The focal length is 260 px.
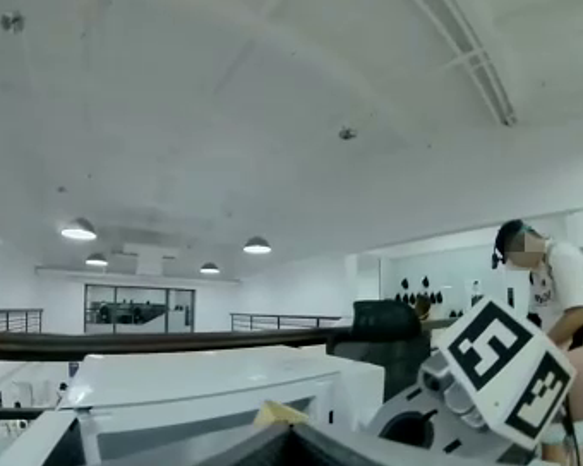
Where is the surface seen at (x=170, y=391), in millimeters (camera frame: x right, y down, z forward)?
(-133, 165, 228)

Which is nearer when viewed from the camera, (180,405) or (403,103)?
(180,405)

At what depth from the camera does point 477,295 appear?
2.759 m

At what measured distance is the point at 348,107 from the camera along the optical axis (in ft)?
10.607

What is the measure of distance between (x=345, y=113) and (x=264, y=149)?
1.302 meters

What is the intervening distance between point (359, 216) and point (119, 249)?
5256 millimetres

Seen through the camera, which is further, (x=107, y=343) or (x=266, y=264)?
(x=266, y=264)

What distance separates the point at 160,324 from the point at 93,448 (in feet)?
20.910

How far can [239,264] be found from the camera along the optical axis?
6251mm

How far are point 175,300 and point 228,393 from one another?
20.779 feet

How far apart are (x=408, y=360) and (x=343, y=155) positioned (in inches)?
146.64

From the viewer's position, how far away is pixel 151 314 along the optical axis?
18.054ft

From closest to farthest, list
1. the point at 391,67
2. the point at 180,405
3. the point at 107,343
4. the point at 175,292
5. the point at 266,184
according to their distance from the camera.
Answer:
the point at 180,405, the point at 107,343, the point at 391,67, the point at 266,184, the point at 175,292

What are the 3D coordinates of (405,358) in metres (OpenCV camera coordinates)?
(0.472, 0.498, 0.914)

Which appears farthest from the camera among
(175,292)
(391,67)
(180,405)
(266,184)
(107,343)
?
(175,292)

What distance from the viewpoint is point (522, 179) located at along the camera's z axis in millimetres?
2757

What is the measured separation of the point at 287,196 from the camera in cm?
526.9

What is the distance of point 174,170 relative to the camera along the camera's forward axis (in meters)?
4.142

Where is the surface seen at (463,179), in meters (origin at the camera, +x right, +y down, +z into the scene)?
(2.399, -0.855, 3.325)

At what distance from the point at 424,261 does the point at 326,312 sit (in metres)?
2.355

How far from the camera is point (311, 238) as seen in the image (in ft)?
17.339

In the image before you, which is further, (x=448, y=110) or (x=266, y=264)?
(x=266, y=264)

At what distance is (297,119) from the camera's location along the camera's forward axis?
344.2 centimetres
